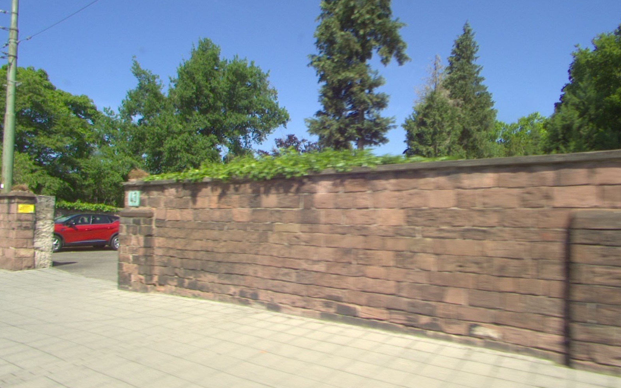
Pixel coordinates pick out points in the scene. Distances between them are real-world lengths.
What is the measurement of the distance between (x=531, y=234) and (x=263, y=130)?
3421cm

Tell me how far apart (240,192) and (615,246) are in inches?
193

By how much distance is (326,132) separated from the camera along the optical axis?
39.3 ft

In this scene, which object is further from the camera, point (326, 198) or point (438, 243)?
point (326, 198)

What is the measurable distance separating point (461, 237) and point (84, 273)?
9.73 metres

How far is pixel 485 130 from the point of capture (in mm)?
29254

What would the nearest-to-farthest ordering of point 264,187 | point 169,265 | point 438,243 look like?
point 438,243 → point 264,187 → point 169,265

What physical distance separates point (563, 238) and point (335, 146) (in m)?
9.17

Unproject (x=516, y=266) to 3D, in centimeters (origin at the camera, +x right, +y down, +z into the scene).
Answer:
(212, 72, 381)

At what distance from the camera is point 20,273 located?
33.1ft

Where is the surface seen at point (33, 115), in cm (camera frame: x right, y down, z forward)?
(-2123, -576, 3141)

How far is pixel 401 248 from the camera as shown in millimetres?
4574

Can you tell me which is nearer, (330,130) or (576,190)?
(576,190)

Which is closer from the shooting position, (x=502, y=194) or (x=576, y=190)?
(x=576, y=190)

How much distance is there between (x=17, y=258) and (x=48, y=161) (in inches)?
993

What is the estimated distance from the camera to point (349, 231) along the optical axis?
16.5 feet

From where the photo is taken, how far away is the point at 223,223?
648 cm

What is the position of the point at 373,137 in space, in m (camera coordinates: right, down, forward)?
(1.97, -1.67, 11.93)

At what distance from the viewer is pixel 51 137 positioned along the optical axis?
30.8 metres

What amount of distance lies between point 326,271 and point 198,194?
115 inches

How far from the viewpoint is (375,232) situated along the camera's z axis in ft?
15.7

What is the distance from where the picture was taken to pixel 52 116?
3298 cm

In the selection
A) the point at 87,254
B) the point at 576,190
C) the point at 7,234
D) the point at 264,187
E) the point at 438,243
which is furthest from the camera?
the point at 87,254
